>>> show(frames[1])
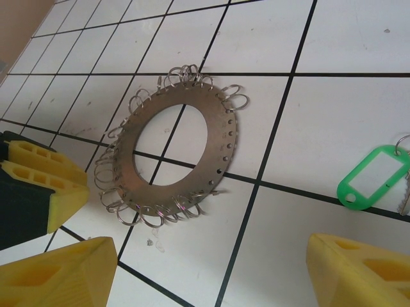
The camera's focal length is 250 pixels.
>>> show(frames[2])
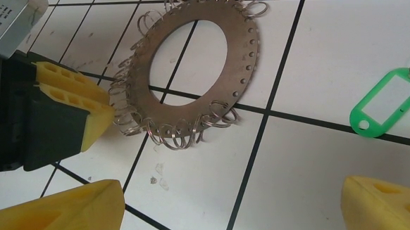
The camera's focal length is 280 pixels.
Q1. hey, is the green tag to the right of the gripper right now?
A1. yes

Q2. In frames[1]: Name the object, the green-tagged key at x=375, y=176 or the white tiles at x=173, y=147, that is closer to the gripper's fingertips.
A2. the green-tagged key

